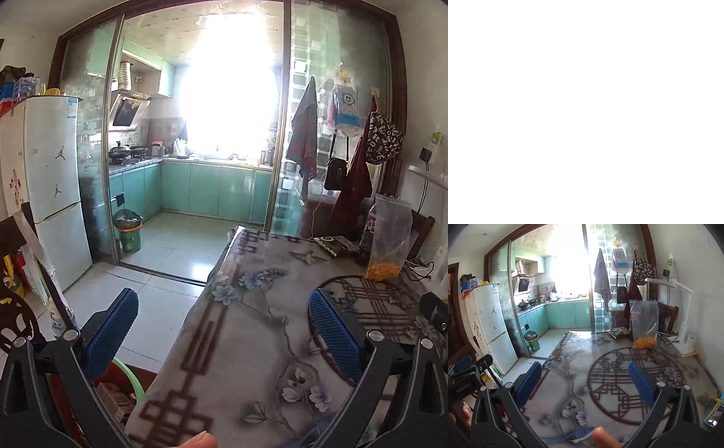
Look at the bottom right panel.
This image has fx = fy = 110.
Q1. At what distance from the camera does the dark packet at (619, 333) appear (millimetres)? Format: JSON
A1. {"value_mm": 667}

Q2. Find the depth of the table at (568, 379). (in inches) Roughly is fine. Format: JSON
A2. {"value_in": 16}

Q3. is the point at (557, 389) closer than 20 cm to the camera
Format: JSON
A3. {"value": false}

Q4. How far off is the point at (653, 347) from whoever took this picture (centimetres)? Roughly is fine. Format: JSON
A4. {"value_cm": 52}

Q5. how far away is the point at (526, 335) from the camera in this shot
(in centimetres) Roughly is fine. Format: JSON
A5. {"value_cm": 189}

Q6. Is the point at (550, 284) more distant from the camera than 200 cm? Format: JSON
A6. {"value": true}

